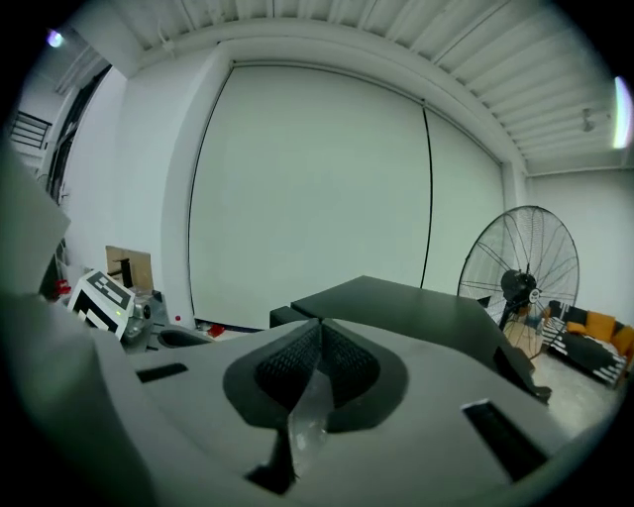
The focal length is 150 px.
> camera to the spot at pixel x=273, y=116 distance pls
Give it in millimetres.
The spot at pixel x=273, y=116 sits about 795 millimetres away.
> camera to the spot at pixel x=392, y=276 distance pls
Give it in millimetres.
The spot at pixel x=392, y=276 sits about 1029 millimetres away.
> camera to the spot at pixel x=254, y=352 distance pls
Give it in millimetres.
The spot at pixel x=254, y=352 sits about 64 millimetres away.
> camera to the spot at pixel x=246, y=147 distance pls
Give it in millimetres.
The spot at pixel x=246, y=147 sits about 796 millimetres away.
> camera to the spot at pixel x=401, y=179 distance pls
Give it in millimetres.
The spot at pixel x=401, y=179 sits about 968 millimetres away.
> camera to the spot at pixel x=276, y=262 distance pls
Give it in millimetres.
The spot at pixel x=276, y=262 sits about 899 millimetres away.
